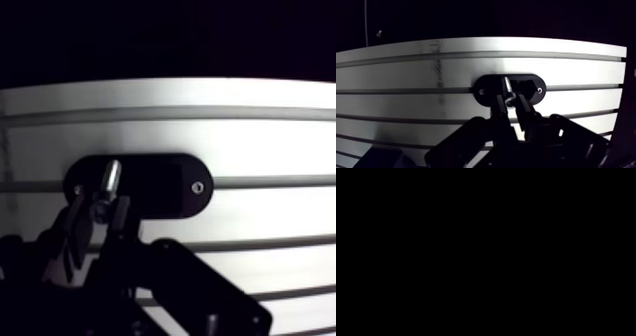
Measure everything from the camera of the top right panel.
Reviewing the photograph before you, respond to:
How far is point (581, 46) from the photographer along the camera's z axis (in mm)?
227

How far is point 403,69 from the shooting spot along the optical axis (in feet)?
0.772

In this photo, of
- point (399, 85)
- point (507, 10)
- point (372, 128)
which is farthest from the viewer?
point (372, 128)

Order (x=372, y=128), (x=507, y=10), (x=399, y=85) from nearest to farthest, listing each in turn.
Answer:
(x=507, y=10) < (x=399, y=85) < (x=372, y=128)

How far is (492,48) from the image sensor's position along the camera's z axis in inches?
9.02

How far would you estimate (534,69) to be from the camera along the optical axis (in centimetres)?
23.6

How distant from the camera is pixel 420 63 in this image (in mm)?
234

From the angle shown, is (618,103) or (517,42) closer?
(517,42)

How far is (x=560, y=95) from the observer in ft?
0.807

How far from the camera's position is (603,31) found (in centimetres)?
22.1

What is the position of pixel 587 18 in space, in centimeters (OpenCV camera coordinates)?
(17.1, -10.6, 21.7)

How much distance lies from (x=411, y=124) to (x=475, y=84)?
0.125 meters

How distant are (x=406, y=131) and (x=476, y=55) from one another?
170 mm

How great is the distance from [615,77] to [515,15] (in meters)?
0.213

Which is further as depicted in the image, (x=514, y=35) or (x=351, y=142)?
(x=351, y=142)

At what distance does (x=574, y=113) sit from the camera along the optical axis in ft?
0.852

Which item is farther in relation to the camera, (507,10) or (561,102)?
(561,102)

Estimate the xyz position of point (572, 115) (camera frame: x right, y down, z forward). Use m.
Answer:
(0.159, 0.050, 0.259)

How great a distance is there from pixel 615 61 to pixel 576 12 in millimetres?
118

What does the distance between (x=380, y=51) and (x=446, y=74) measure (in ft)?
0.369

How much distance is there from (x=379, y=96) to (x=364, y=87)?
33 mm

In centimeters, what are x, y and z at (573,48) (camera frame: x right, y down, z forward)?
(14.3, -5.7, 22.8)

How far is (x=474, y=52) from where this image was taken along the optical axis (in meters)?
0.236
